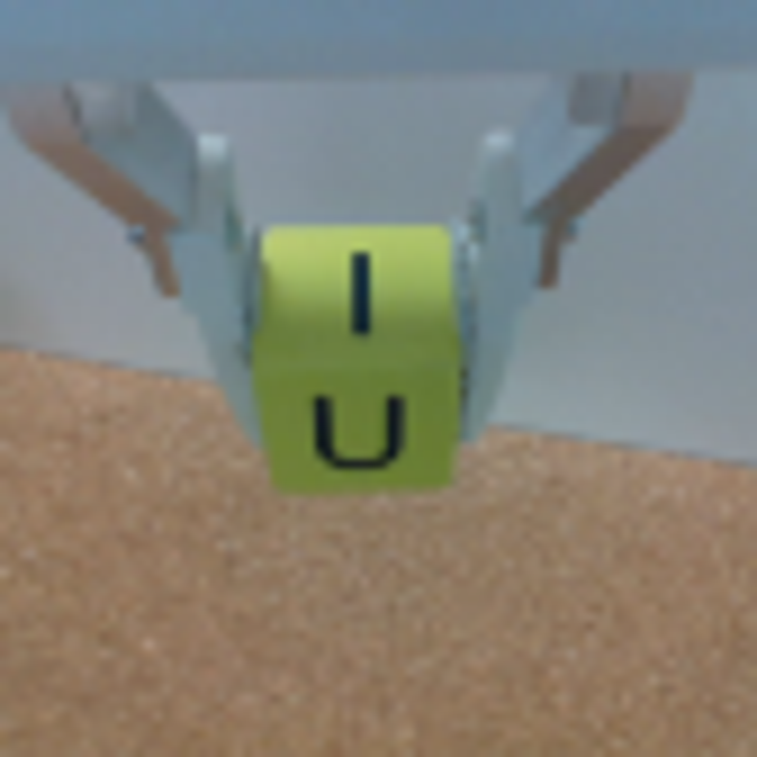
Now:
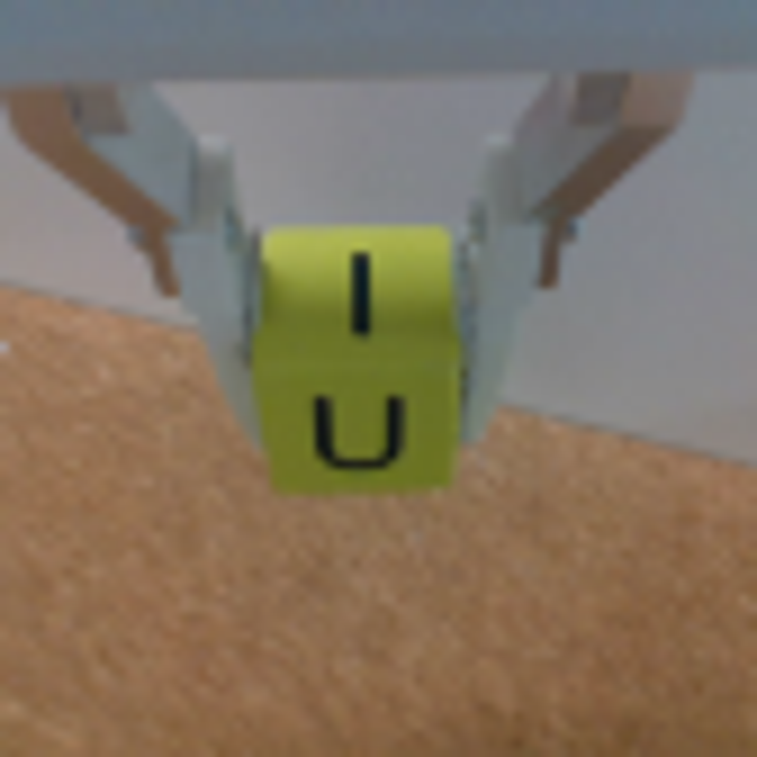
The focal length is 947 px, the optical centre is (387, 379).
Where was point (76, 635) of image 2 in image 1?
[585, 714]
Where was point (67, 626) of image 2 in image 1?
[574, 707]
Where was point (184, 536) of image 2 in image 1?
[625, 621]
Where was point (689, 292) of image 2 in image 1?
out of view
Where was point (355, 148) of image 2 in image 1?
[714, 283]
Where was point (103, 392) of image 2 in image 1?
[503, 501]
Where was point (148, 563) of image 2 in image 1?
[609, 647]
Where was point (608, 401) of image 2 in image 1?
out of view
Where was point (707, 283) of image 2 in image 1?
out of view
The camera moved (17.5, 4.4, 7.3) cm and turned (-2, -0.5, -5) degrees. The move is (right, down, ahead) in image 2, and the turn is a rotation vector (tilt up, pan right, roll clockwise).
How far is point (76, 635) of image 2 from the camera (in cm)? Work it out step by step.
In image 1: (585, 714)
Lens distortion: small
Corrected for the turn = (585, 714) rotated by (2, 0.5, 5) degrees = (563, 694)
Shift in x = 563 − 76 = 487 px
Pixels from centre = 563 − 387 = 176 px
Depth = (focal length × move right − pixels from centre × move ahead) ÷ shift = (947 × 17.5 − 176 × 7.3) ÷ 487 = (16572.5 − 1284.8) ÷ 487 = 15287.7 ÷ 487 = 31.4 cm
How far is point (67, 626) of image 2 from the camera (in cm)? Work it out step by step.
In image 1: (574, 707)
Lens distortion: small
Corrected for the turn = (574, 707) rotated by (2, 0.5, 5) degrees = (553, 686)
Shift in x = 553 − 67 = 486 px
Pixels from centre = 553 − 387 = 166 px
Depth = (focal length × move right − pixels from centre × move ahead) ÷ shift = (947 × 17.5 − 166 × 7.3) ÷ 486 = (16572.5 − 1211.8) ÷ 486 = 15360.7 ÷ 486 = 31.6 cm
